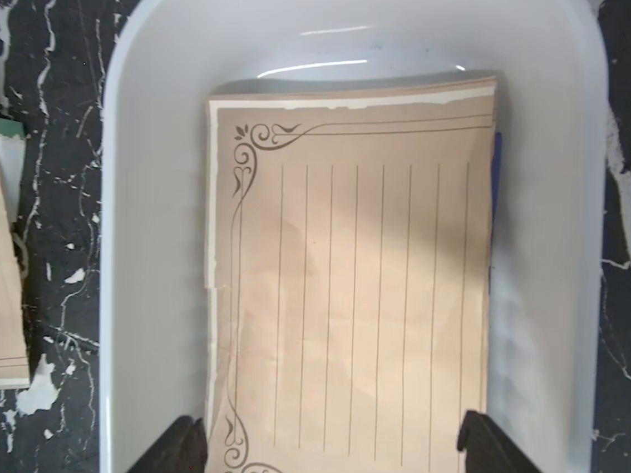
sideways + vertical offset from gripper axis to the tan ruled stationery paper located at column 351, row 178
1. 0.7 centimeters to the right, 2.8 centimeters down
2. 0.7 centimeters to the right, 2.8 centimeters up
2
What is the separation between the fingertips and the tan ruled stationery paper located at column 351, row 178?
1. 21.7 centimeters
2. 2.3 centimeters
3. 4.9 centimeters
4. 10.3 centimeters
4
